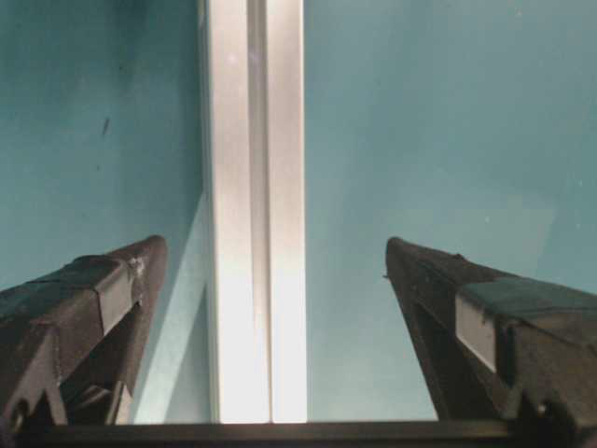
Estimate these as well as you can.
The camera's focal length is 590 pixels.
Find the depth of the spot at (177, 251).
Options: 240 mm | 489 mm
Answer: 240 mm
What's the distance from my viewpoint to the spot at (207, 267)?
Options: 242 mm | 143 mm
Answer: 242 mm
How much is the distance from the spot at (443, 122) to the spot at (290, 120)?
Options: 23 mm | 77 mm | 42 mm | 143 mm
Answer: 77 mm
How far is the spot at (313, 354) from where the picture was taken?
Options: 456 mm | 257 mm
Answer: 257 mm
